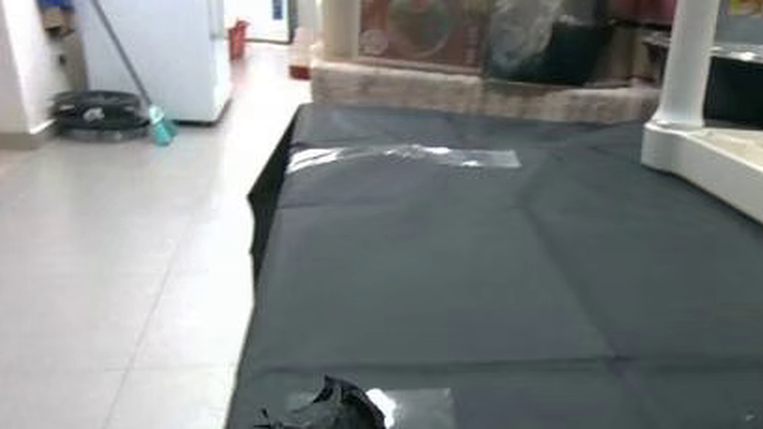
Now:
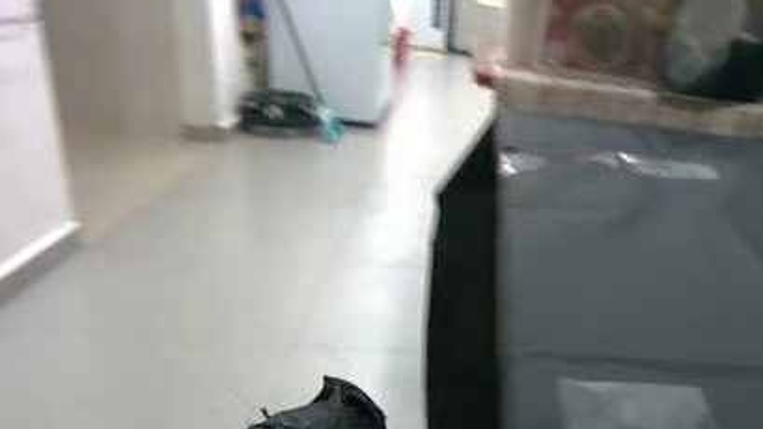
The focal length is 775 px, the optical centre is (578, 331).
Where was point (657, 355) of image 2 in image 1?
[410, 352]
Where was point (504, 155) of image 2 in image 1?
[295, 151]
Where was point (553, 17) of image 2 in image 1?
[368, 4]
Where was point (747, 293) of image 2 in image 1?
[522, 280]
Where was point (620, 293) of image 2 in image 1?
[386, 290]
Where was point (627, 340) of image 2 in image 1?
[382, 339]
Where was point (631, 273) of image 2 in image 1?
[403, 268]
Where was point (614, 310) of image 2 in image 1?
[375, 308]
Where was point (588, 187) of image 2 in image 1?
[379, 181]
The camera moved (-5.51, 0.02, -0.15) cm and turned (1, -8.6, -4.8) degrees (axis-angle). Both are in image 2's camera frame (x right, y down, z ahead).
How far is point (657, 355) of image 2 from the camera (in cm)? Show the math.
Match in image 1: (410, 352)
Lens distortion: small
Corrected for the turn = (410, 352) rotated by (-1, 8.6, 4.8) degrees = (527, 356)
Shift in x = 527 - 657 = -130 px
Pixels from centre = 527 - 578 = -51 px
Depth = (focal length * move right - pixels from centre * move ahead) / shift = (775 * (-5.51) - (-51) * (-0.15)) / (-130) = (-4270.25 - 7.65) / (-130) = -4277.9 / (-130) = 32.9 cm
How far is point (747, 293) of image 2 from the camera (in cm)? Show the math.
Match in image 1: (522, 280)
Lens distortion: small
Corrected for the turn = (522, 280) rotated by (-1, 8.6, 4.8) degrees = (642, 294)
Shift in x = 642 - 747 = -105 px
Pixels from centre = 642 - 578 = 64 px
Depth = (focal length * move right - pixels from centre * move ahead) / shift = (775 * (-5.51) - 64 * (-0.15)) / (-105) = (-4270.25 - (-9.6)) / (-105) = -4260.65 / (-105) = 40.6 cm
